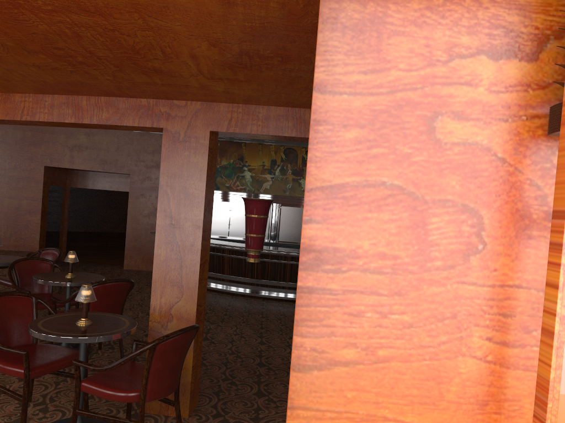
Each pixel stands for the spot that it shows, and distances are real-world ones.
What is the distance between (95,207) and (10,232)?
41.3 feet

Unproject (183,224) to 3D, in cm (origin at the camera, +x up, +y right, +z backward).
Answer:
(-4, -70, -346)

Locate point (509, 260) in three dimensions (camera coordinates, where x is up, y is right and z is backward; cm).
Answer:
(-8, 43, -93)

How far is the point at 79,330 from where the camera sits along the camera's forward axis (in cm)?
295

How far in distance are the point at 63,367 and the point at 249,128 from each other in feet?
6.60

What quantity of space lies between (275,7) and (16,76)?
2.18 meters

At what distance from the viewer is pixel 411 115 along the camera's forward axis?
928mm

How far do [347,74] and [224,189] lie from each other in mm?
12106

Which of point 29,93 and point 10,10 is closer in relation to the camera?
point 10,10

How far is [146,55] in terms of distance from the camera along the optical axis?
2393 mm

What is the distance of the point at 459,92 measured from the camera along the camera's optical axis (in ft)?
3.03

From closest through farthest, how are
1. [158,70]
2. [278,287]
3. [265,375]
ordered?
[158,70], [265,375], [278,287]

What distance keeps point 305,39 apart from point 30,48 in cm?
143

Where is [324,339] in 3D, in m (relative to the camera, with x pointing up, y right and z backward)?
(-0.23, 0.08, -0.94)

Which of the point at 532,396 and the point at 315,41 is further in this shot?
the point at 315,41

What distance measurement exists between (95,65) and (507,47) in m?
2.32

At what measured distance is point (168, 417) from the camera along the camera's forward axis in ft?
11.4

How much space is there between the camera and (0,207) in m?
11.4

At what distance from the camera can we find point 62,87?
332cm

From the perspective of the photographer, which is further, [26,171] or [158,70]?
[26,171]

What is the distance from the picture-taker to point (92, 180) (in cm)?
1297

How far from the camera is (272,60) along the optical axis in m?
2.31

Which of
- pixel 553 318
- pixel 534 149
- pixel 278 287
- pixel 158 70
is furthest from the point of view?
pixel 278 287
